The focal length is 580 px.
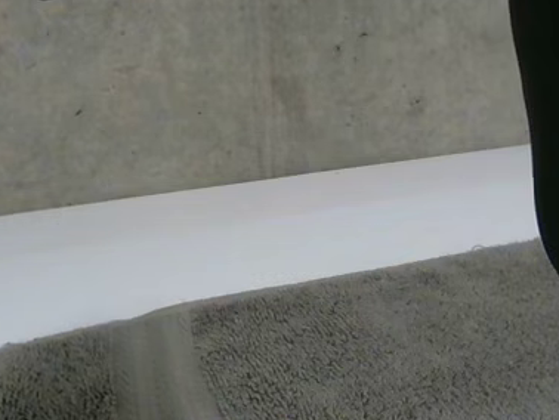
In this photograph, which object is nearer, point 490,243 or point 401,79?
point 490,243

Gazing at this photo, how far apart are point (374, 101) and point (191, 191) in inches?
10.25

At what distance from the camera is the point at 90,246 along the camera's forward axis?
506 millimetres

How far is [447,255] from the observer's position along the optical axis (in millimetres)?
423

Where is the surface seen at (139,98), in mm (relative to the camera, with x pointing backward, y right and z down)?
(-635, -153, -123)

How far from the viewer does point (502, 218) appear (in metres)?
0.496

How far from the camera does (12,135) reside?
603mm

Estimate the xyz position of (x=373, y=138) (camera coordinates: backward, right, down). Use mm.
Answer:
(-746, 122, -94)

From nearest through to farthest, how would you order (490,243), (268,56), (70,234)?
(490,243), (70,234), (268,56)

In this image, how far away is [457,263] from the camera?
411 mm

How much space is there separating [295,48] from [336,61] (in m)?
0.057

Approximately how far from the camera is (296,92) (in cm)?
69.5

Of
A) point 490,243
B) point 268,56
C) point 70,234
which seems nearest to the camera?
point 490,243

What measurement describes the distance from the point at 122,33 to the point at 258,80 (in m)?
0.161

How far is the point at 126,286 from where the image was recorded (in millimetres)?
418

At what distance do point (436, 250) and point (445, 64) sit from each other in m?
0.407

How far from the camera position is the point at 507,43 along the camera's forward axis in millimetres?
783

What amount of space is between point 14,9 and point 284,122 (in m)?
0.315

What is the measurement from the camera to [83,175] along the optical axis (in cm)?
63.6

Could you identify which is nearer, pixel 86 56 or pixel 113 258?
pixel 113 258

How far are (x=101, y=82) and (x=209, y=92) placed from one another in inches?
4.65

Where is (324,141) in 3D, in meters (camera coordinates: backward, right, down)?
(-0.724, 0.057, -0.087)
